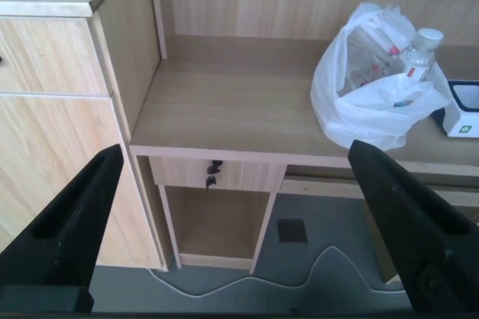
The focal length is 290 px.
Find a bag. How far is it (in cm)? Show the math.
Location: (370, 115)
Edges: (333, 41), (411, 125)
Size in pixels = sqrt((411 - 333)^2 + (125 - 41)^2) = 115 px
Real size ≈ 20.6 cm
Depth = focal length * real size / size in pixels = 290 * 20.6 / 115 = 51.9 cm
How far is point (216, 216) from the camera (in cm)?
102.2
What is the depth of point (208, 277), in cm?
100.0
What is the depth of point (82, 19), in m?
0.37
